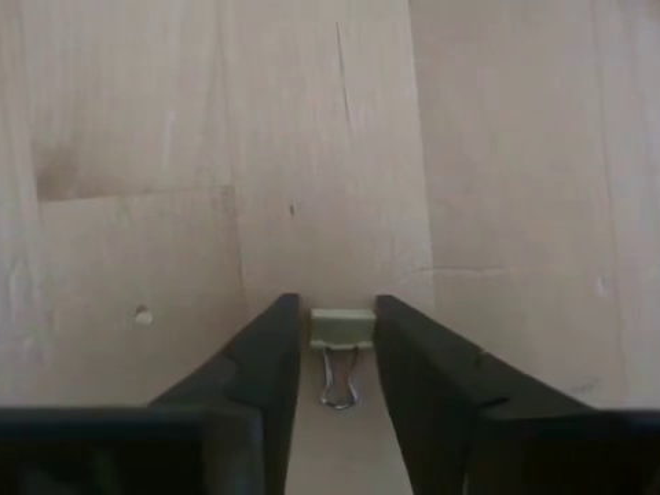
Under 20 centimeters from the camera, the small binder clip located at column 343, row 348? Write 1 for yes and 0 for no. 1
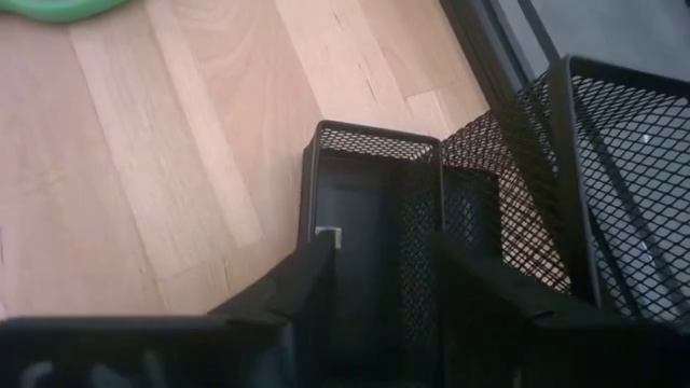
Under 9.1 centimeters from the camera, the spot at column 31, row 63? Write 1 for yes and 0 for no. 0
